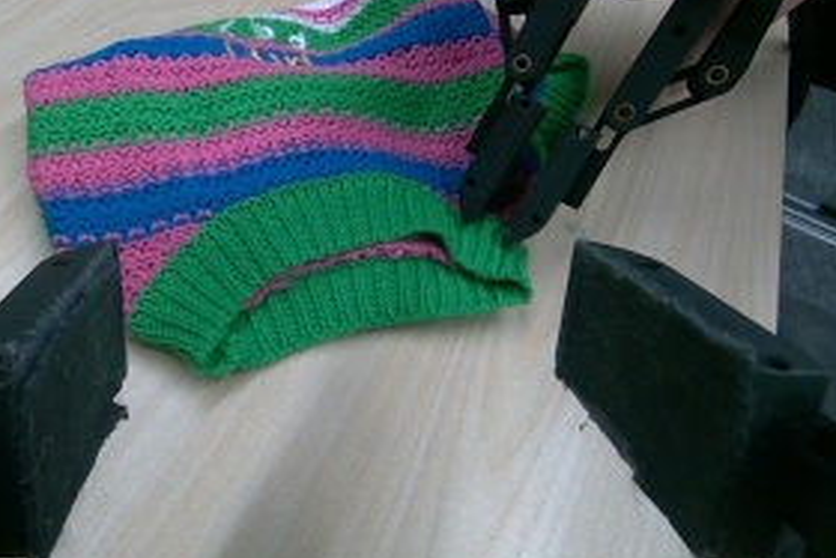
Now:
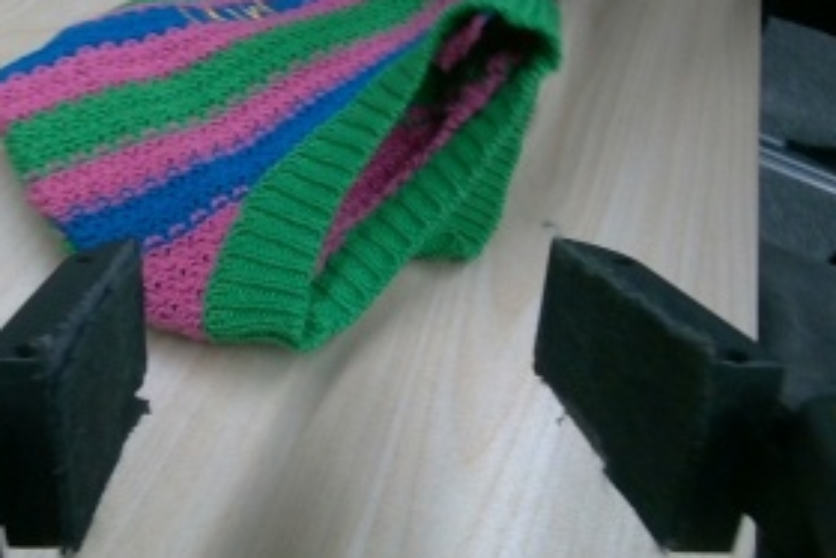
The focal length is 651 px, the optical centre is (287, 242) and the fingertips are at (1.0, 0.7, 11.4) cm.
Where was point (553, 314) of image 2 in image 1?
[577, 317]
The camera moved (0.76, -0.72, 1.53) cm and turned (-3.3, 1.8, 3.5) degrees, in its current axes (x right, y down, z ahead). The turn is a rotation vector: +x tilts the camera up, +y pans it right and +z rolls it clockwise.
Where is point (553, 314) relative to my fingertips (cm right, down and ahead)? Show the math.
Same point in image 1: (577, 317)
Lens distortion: small
With the camera's turn undone = (577, 317) rotated by (3.3, -1.8, -3.5) degrees = (554, 262)
Parallax in y = 262 - 314 = -52 px
Pixels from centre = 262 - 242 = 20 px
Depth = (focal length * move down - pixels from centre * move ahead) / parallax = (651 * (-0.72) - 20 * 1.53) / (-52) = (-468.72 - 30.6) / (-52) = -499.32 / (-52) = 9.6 cm
Right of the camera = (x - centre x) * depth / focal length = (553 - 287) * 9.6 / 651 = 3.9 cm
Down from the camera = (y - centre y) * depth / focal length = (314 - 242) * 9.6 / 651 = 1.1 cm
Offset = (right, down, depth) - fingertips = (3.9, 1.1, 9.6) - (1.0, 0.7, 11.4) = (2.9, 0.4, -1.8) cm
Is that point where the fingertips would close? maybe
